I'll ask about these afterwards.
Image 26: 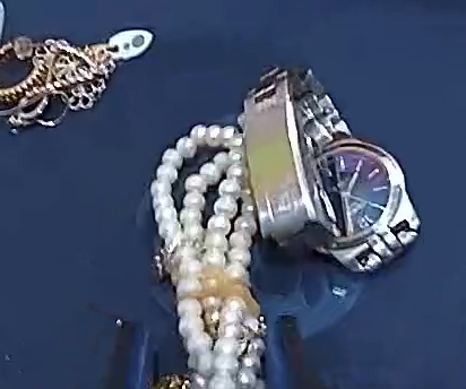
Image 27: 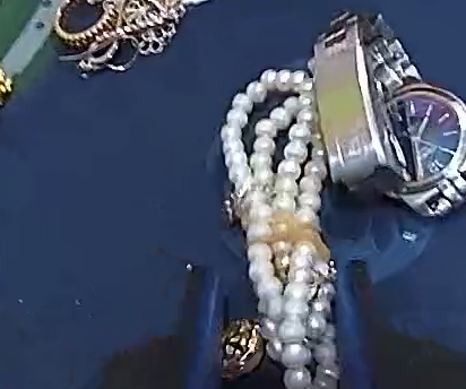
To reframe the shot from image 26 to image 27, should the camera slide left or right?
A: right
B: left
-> B
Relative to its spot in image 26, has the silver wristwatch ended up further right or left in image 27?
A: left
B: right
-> B
